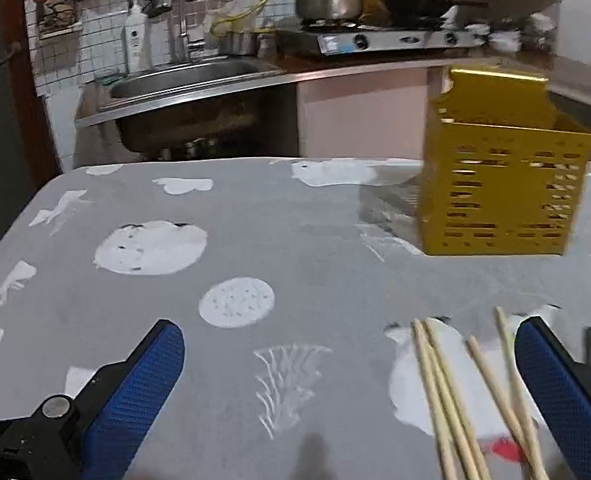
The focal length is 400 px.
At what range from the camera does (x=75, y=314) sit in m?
0.310

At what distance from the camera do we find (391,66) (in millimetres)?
1156

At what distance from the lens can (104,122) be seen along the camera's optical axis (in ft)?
3.000

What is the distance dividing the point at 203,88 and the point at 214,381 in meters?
0.866

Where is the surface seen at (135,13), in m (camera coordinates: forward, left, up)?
(1.182, 0.593, 0.777)

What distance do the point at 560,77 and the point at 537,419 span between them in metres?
1.408

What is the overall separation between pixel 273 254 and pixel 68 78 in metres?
1.336

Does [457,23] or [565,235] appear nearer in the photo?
[565,235]

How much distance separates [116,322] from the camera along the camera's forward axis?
12.03 inches

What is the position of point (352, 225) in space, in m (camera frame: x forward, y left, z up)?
(0.406, -0.058, 0.014)

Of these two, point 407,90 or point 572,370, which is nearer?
point 572,370

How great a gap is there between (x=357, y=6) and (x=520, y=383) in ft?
4.315

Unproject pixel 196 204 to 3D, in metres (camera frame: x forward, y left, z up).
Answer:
(0.454, 0.114, 0.040)

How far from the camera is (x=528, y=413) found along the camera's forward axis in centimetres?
21.0

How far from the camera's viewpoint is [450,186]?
32.4 cm

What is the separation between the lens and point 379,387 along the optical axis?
250 mm

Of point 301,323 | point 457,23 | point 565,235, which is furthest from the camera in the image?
point 457,23

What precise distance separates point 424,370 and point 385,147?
123.3 cm

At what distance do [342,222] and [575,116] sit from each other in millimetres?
1272

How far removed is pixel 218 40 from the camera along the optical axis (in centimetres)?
137.2

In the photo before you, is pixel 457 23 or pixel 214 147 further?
pixel 457 23

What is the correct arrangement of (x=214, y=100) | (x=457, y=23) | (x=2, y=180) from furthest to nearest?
(x=457, y=23)
(x=2, y=180)
(x=214, y=100)

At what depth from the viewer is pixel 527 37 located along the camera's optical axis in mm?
1568
